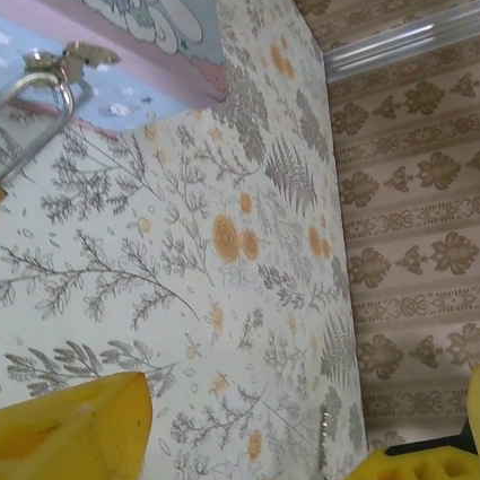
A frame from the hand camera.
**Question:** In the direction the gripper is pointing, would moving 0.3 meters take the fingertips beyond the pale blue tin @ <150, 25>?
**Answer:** yes

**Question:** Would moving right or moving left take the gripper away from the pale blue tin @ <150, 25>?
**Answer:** right

